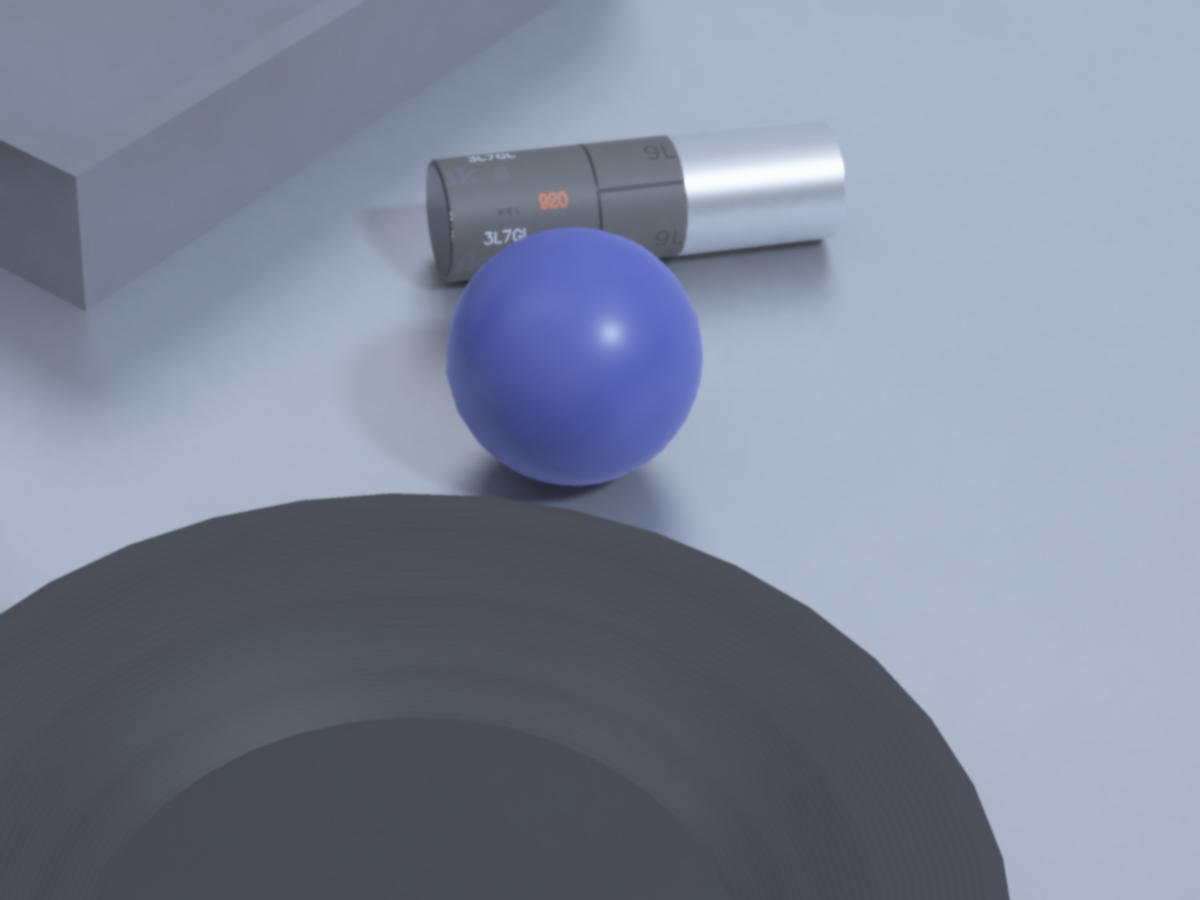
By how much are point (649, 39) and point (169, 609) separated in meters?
0.197

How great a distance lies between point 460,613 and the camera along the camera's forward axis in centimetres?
40.2

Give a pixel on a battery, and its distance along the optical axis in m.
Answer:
[642, 193], 0.477 m

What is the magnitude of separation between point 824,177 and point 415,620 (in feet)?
0.418

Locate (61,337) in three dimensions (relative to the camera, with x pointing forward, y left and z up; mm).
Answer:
(466, 89, 19)

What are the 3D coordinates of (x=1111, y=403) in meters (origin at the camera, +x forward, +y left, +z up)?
(0.467, -0.085, 0.008)

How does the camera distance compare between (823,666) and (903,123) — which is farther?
(903,123)

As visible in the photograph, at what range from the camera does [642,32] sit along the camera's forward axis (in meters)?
0.551

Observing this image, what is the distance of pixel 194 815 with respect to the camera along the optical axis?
1.244 ft

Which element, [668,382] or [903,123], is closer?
[668,382]

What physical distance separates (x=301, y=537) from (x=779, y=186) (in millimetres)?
121

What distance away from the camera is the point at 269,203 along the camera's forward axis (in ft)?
1.637

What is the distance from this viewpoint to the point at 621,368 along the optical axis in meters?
0.418

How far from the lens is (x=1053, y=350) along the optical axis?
478 millimetres

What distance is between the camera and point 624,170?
0.477 metres

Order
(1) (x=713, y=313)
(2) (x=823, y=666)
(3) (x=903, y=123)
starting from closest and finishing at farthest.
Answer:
(2) (x=823, y=666) → (1) (x=713, y=313) → (3) (x=903, y=123)

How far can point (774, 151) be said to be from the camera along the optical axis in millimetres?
484

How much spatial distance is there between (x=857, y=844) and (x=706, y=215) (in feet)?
0.473
